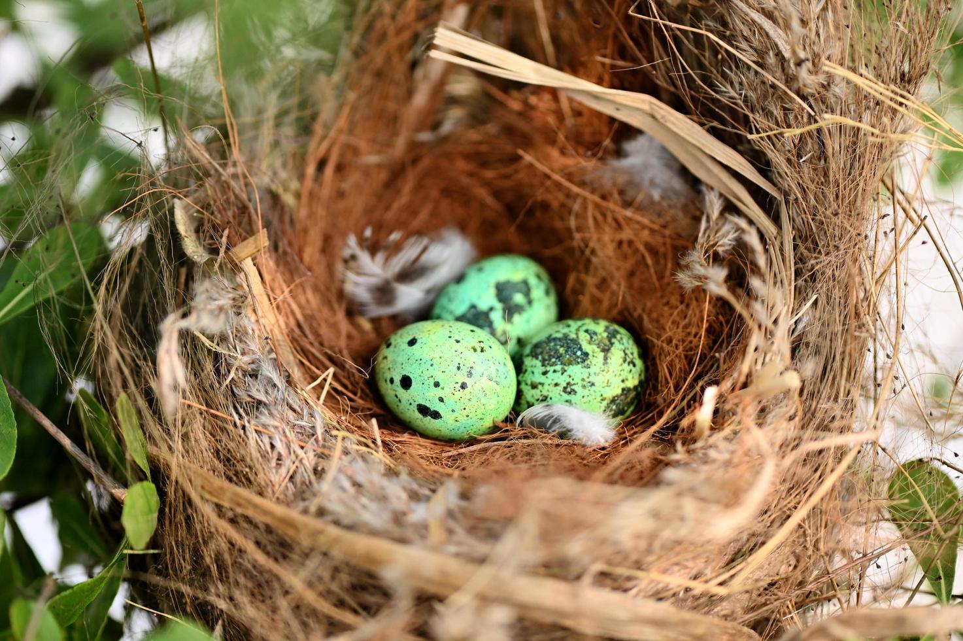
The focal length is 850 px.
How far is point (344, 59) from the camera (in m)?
0.152
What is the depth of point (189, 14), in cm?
14.0
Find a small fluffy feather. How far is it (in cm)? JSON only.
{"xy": [403, 271], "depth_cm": 15.6}
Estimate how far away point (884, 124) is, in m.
0.120
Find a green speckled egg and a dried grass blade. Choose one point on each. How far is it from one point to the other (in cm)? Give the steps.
Green speckled egg: pixel (445, 379), depth ≈ 13.1 cm
Dried grass blade: pixel (623, 111), depth ≈ 13.1 cm
Difference across the image ≈ 5.0 cm
Depth difference = 13.1 - 13.1 = 0.0 cm
Total distance = sqrt(difference across the image^2 + depth difference^2) = sqrt(5.0^2 + 0.0^2) = 5.0 cm
